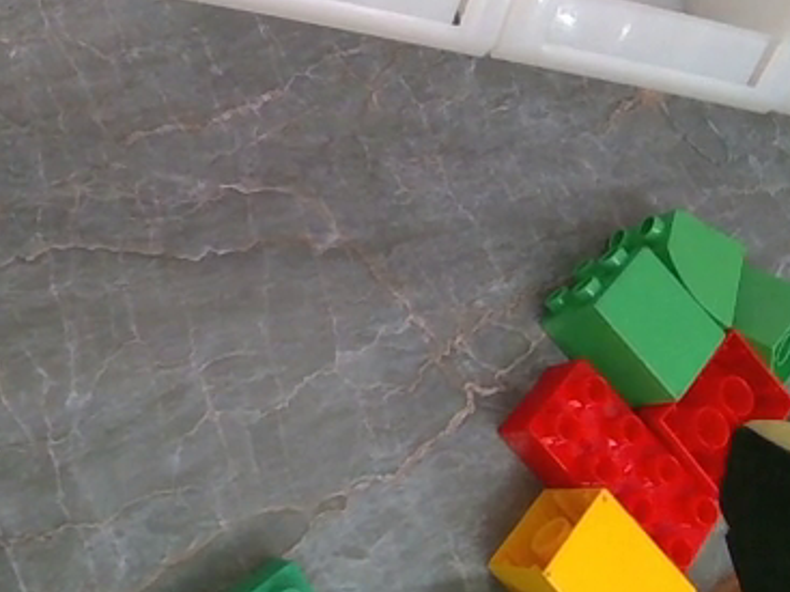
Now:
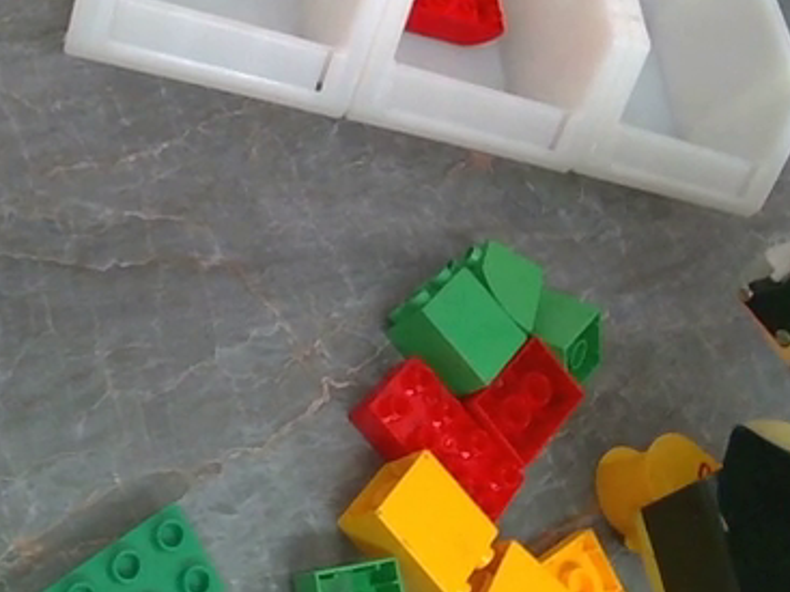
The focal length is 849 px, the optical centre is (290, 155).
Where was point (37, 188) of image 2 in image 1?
[113, 160]
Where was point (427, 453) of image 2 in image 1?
[604, 492]
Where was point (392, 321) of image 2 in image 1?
[551, 311]
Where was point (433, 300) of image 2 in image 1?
[607, 291]
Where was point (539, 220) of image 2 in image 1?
[725, 171]
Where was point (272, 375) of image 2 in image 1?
[404, 383]
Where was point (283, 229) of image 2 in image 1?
[412, 197]
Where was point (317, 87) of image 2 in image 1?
[455, 19]
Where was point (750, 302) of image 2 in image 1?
moved
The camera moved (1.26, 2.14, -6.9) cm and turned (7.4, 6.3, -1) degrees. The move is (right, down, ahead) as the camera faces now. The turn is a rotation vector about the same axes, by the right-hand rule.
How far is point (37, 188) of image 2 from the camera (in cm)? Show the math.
In image 1: (113, 160)
Lens distortion: small
Without the rotation = (113, 160) rotated by (-7.4, -6.3, 1) degrees = (10, 268)
Parallax in y = 268 - 188 = 80 px
Pixels from centre = 268 - 155 = 113 px
Depth = (focal length · move down - pixels from centre · move ahead) / parallax = (849 · 2.14 - 113 · (-6.9)) / 80 = (1816.86 - (-779.7)) / 80 = 2596.56 / 80 = 32.5 cm
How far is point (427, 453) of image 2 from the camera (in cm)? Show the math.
In image 1: (604, 492)
Lens distortion: small
Without the rotation = (604, 492) rotated by (-7.4, -6.3, 1) degrees = (510, 617)
Parallax in y = 617 - 453 = 164 px
Pixels from centre = 617 - 155 = 462 px
Depth = (focal length · move down - pixels from centre · move ahead) / parallax = (849 · 2.14 - 462 · (-6.9)) / 164 = (1816.86 - (-3187.8)) / 164 = 5004.66 / 164 = 30.5 cm
